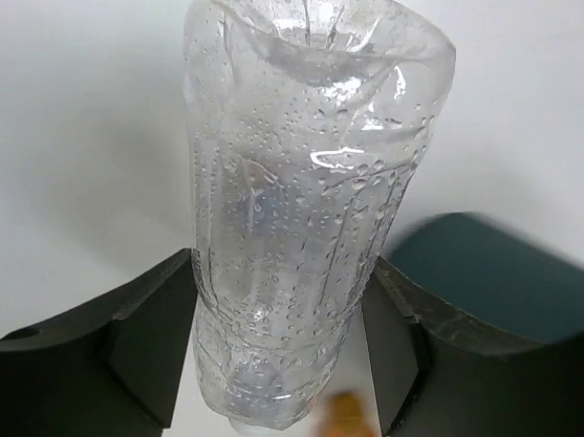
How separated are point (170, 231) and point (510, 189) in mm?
298

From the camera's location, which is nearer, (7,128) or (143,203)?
(7,128)

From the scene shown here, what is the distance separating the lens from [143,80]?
261 mm

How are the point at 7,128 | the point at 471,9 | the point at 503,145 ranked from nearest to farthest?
the point at 7,128, the point at 471,9, the point at 503,145

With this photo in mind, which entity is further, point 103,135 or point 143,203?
point 143,203

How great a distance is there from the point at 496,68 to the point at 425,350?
1.011 feet

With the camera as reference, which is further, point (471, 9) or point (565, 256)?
point (565, 256)

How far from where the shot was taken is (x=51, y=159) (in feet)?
0.887

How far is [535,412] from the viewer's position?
0.148ft

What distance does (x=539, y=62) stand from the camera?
319 millimetres

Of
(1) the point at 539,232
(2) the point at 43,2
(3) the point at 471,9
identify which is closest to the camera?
(2) the point at 43,2

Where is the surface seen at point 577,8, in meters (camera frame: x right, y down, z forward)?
(0.216, -0.159, 0.306)

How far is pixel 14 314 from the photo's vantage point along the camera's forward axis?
315 mm

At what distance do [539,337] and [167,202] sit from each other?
257mm

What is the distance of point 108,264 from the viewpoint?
314 mm

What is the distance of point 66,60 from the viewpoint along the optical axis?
24.6cm

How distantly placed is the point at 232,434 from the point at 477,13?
447 mm

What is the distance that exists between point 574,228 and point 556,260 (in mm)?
154

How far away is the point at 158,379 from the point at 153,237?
0.720 ft

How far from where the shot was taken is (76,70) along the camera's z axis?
0.250 meters

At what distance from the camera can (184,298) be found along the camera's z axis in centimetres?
12.8

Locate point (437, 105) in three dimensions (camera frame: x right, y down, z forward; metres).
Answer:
(0.112, -0.087, 0.313)

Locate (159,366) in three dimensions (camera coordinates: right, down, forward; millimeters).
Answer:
(-34, 38, 106)
